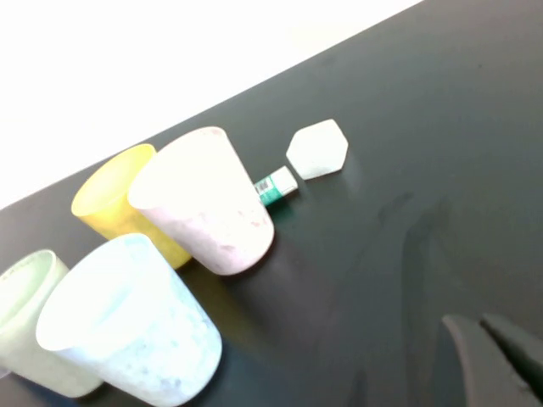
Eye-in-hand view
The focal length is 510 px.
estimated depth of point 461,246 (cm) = 29.6
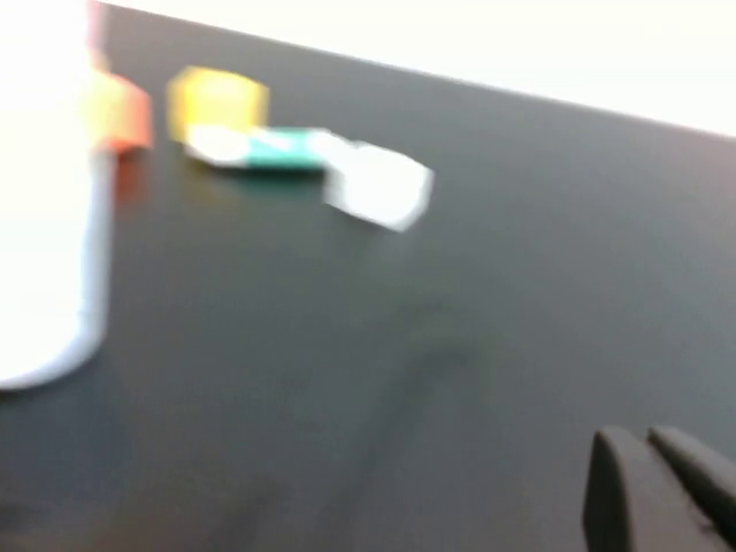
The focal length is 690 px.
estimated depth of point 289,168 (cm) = 42.5
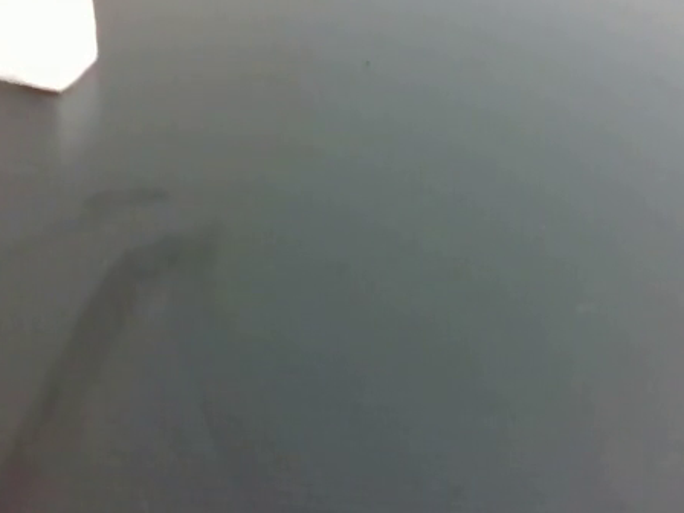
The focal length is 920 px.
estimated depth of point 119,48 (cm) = 41.5
